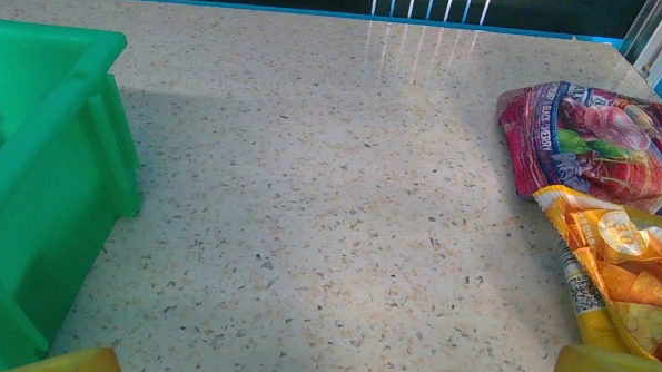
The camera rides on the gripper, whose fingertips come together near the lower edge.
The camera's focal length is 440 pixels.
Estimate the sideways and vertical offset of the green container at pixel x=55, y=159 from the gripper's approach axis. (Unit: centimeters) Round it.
Move the gripper 10 cm to the left and 2 cm up.
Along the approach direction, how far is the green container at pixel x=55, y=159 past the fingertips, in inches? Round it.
I'd say 3 in.
